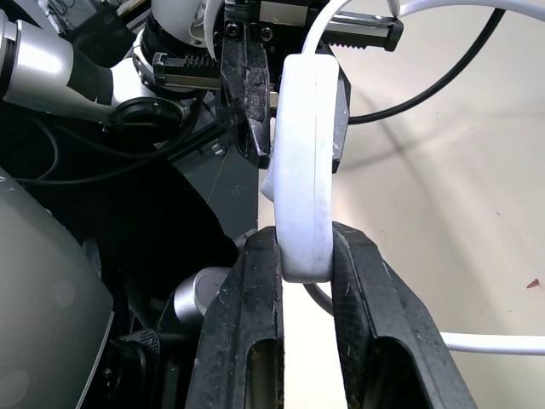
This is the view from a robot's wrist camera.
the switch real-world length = 2.5 in.
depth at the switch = 3.3 in.
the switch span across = 0.6 in.
